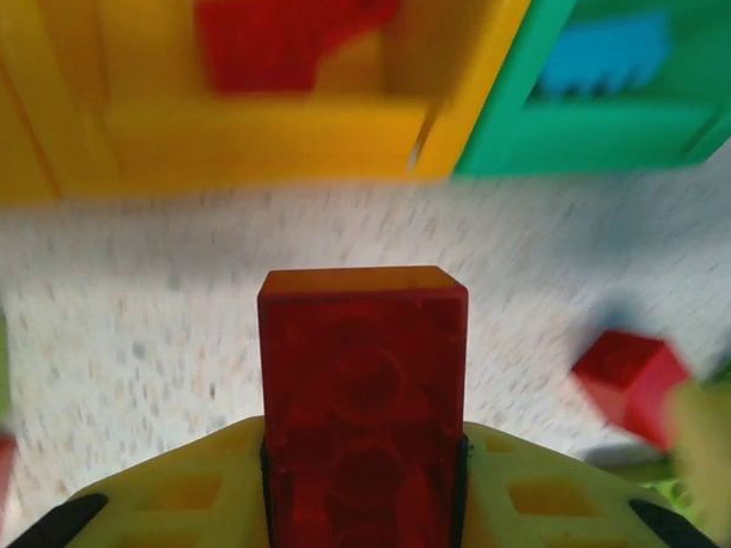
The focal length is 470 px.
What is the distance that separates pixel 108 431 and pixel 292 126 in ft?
0.397

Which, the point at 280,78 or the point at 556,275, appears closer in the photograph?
the point at 280,78

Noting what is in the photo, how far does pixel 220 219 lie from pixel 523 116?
0.358 feet

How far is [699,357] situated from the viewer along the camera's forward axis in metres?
0.246

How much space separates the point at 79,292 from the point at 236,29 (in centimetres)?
10.2

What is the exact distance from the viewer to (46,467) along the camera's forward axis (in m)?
0.153

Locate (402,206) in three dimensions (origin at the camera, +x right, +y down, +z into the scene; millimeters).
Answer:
(15, -27, 190)

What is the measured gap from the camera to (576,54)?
0.173m

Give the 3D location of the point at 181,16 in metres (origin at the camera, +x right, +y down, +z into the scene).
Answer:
(-0.063, -0.089, 0.158)

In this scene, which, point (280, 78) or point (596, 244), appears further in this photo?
point (596, 244)

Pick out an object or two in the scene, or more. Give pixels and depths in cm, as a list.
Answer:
- light blue brick [604, 55]: 17.7 cm
- green bin [574, 134]: 16.2 cm
- orange-yellow bin [263, 139]: 13.3 cm
- red brick [361, 372]: 7.3 cm

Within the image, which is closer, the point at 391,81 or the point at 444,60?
the point at 444,60

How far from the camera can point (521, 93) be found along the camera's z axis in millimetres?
141

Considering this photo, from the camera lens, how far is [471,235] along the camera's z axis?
0.201 metres

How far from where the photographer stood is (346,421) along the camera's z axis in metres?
0.074

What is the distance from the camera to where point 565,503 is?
0.067m

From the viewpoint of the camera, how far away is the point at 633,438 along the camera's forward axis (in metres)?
0.233

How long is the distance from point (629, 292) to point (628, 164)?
76 mm
